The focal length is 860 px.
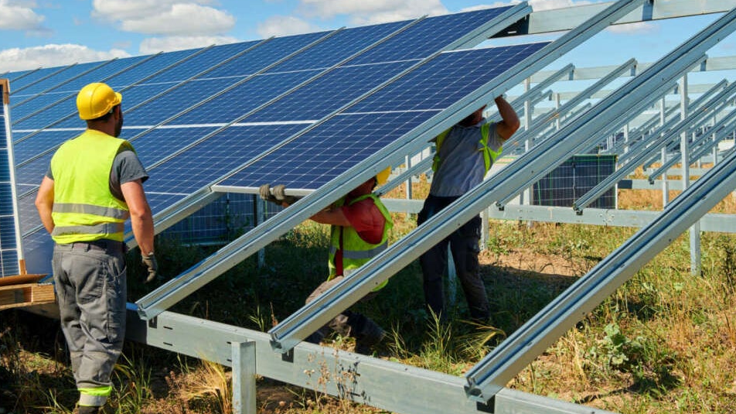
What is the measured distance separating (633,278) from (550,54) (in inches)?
120

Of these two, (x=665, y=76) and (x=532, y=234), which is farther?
(x=532, y=234)

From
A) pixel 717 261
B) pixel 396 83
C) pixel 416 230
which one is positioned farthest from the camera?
pixel 717 261

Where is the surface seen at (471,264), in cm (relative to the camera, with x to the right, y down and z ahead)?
(87, 49, 734)

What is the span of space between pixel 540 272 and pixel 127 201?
6.28m

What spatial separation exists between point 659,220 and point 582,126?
1.22 meters

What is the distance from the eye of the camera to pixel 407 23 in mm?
9392

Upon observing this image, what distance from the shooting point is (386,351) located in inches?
276

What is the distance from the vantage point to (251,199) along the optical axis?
469 inches

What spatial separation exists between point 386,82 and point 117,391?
3461 millimetres

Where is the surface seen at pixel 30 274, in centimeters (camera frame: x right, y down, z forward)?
(-253, 50, 635)

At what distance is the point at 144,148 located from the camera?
8.13 meters

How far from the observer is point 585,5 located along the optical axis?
7670mm

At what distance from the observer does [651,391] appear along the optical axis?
5.91 metres

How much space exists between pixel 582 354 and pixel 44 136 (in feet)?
21.1

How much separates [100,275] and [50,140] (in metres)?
4.55

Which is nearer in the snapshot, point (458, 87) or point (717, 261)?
point (458, 87)

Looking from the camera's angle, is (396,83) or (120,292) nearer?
(120,292)

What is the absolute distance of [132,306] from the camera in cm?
583

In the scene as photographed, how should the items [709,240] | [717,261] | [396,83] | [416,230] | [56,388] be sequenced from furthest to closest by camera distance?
[709,240]
[717,261]
[396,83]
[56,388]
[416,230]

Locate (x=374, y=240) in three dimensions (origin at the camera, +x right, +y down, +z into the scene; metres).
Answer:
(0.05, 0.25, 6.53)

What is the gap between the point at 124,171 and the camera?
5214mm

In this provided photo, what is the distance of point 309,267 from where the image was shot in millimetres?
9788
